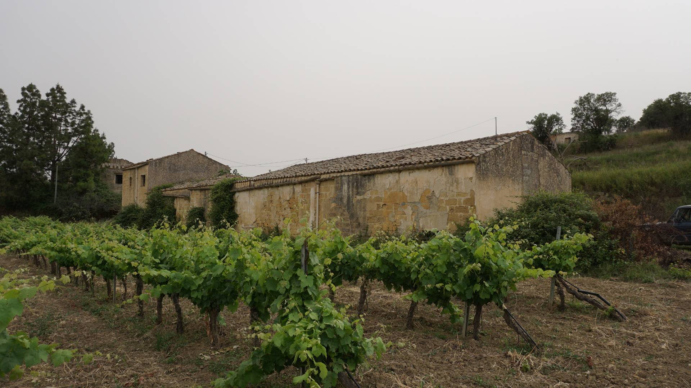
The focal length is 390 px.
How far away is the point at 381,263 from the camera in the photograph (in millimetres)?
5301

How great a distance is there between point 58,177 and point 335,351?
119 feet

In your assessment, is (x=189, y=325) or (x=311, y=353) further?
(x=189, y=325)

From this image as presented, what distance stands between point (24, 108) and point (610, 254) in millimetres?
39311

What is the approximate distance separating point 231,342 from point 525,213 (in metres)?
8.20

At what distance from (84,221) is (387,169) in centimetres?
2293

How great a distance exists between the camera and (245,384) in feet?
10.2

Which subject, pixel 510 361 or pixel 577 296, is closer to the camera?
pixel 510 361

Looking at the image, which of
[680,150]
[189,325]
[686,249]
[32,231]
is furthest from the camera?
[680,150]

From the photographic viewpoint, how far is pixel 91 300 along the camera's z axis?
6898 millimetres

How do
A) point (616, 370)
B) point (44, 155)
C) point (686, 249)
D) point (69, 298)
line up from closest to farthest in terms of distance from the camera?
point (616, 370), point (69, 298), point (686, 249), point (44, 155)

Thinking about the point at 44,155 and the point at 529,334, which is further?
the point at 44,155

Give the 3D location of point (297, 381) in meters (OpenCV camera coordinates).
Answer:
(-0.30, 1.16, 2.43)

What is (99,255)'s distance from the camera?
6.62m

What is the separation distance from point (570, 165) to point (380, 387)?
25649mm

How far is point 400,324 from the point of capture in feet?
17.5

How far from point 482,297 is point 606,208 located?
6939mm

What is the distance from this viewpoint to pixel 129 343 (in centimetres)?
468

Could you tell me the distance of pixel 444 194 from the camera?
10570mm

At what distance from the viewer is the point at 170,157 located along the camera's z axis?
2506cm

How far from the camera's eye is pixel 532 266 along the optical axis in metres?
5.84

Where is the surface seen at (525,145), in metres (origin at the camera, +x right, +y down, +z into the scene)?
(5.49, -1.48, 11.94)

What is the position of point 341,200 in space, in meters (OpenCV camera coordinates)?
(-0.13, 0.23, 13.19)
